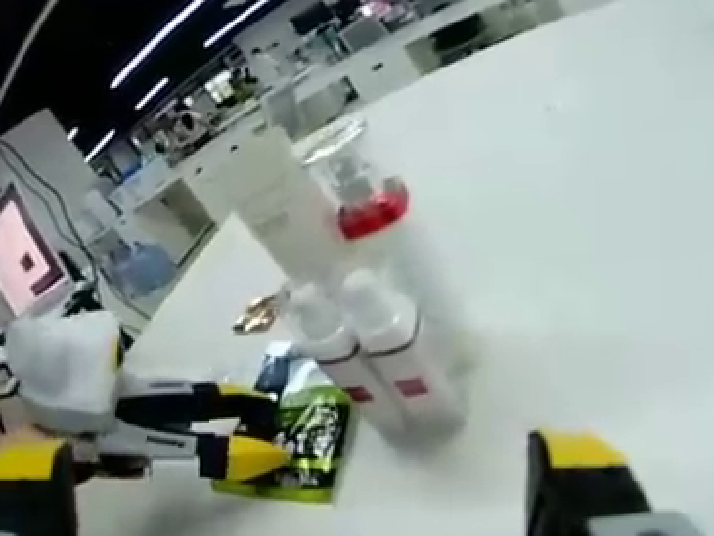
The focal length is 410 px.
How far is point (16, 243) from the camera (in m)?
0.68
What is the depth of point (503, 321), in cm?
25.6
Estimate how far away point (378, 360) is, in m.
0.19
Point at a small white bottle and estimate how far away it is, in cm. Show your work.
Location: (392, 331)
Endpoints: (372, 366), (430, 336)
Apparent size = √((430 − 372)² + (366 − 336)²) = 65 px
True size ≈ 3.1 cm
Distance from the camera = focal length × true size / apparent size = 410 × 3.1 / 65 = 19.6 cm
